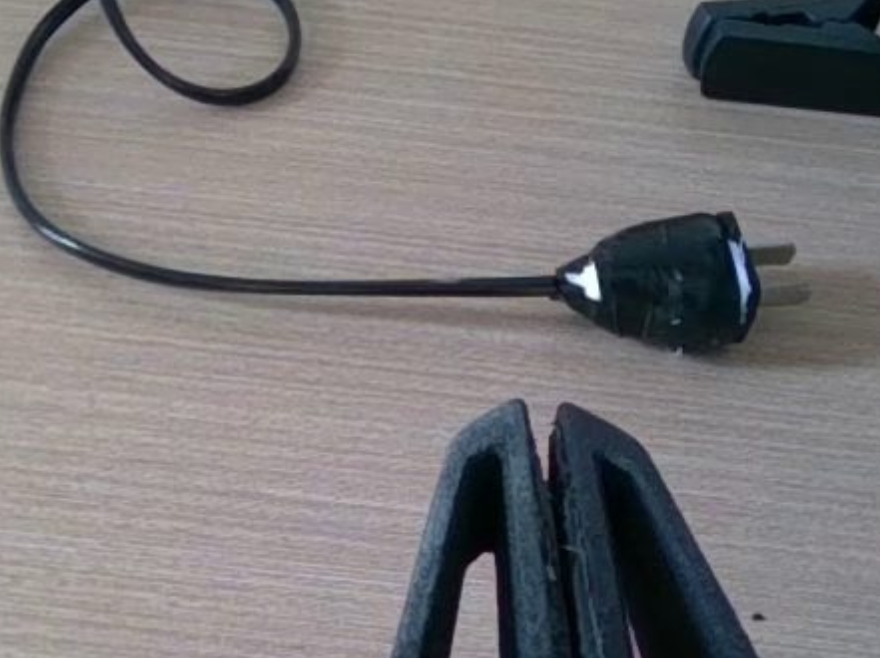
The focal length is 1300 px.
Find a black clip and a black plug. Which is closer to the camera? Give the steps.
Black clip: pixel (797, 50), depth: about 27.5 cm
Black plug: pixel (663, 284), depth: about 24.0 cm
Comparison: 24.0 < 27.5
Closer: black plug
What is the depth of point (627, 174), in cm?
27.4
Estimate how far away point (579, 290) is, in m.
0.25
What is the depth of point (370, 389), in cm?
24.0
